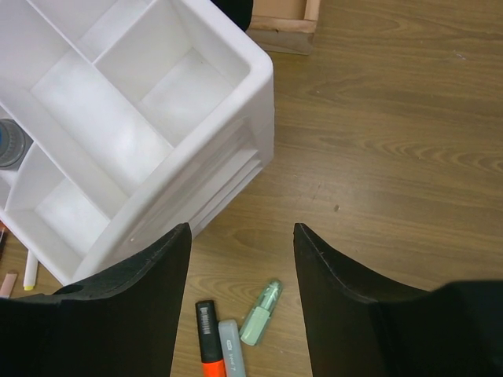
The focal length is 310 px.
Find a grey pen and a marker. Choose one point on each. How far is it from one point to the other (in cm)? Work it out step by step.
Grey pen: at (228, 327), depth ≈ 38.4 cm
Marker: at (212, 357), depth ≈ 38.0 cm
Offset in the image plane ≈ 4.0 cm
Depth offset = 38.4 − 38.0 = 0.4 cm
Total distance = √(offset in the image plane² + depth offset²) = √(4.0² + 0.4²) = 4.0 cm
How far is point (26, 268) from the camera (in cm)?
40.7
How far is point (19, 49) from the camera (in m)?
0.183
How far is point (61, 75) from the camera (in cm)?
20.8
